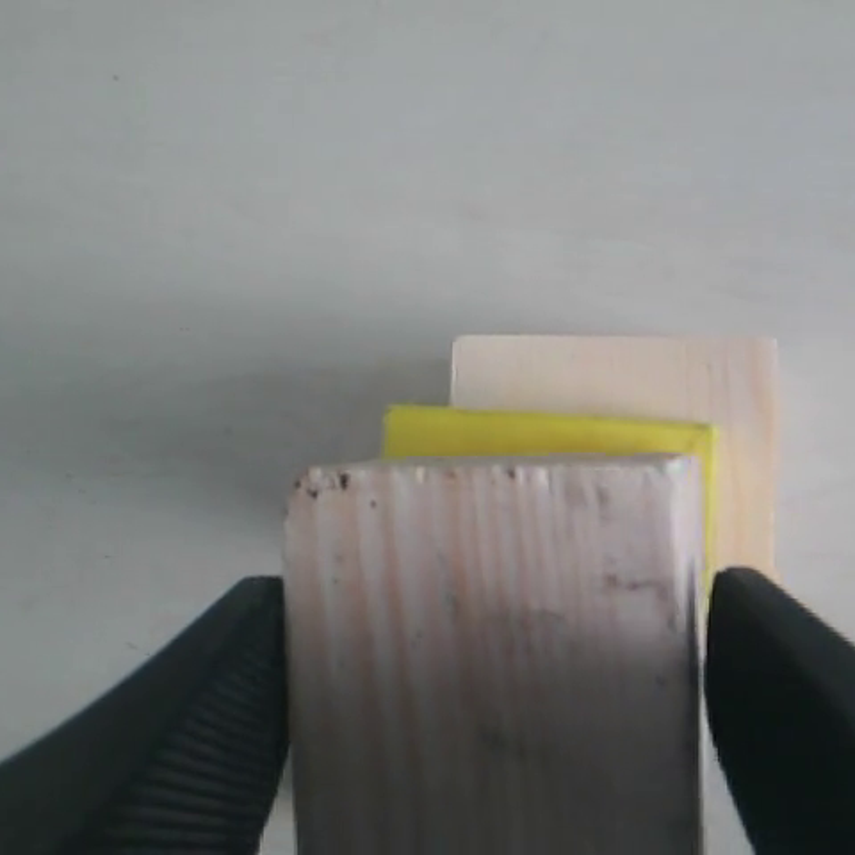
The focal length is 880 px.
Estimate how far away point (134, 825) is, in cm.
7.1
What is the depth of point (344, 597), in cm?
10.6
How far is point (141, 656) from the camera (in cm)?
34.5
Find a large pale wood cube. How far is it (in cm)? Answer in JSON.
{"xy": [494, 633], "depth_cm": 10.3}
